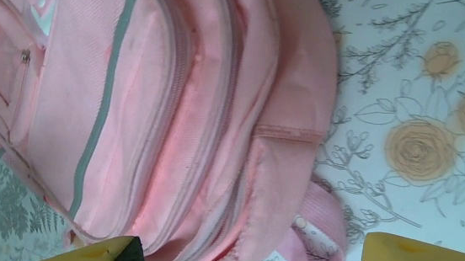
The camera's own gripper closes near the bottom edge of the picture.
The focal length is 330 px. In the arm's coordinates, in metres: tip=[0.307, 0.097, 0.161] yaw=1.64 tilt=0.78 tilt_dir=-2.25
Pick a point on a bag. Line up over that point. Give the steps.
Bag: pixel (169, 91)
Spot straight below the gripper: (382, 188)
Error right in the picture ≈ -0.099 m
Error up in the picture ≈ 0.063 m
Picture right, in the arm's axes = (cos(yaw), sin(yaw)) = (cos(1.64), sin(1.64)) = (-0.069, 0.998)
Picture up, in the arm's axes = (-sin(yaw), cos(yaw)) = (-0.998, -0.069)
Move = error right × picture right + error up × picture up = -0.099 × (-0.069, 0.998) + 0.063 × (-0.998, -0.069) = (-0.056, -0.103) m
Target = tip + move = (0.307, 0.097) + (-0.056, -0.103) = (0.251, -0.006) m
Distance to move = √((-0.056)² + (-0.103)²) = 0.117 m
Lined up already (within 0.02 m)? 0.117 ≥ 0.02, so no
